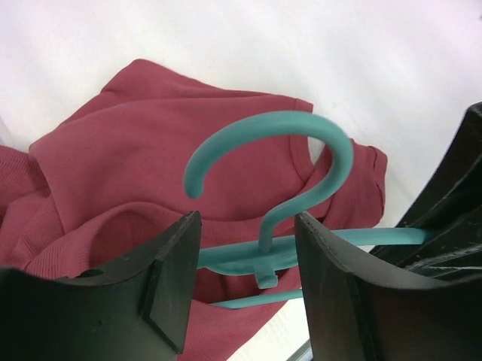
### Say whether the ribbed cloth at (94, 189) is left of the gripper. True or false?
True

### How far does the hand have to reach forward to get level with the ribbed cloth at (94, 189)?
The ribbed cloth at (94, 189): 5cm.

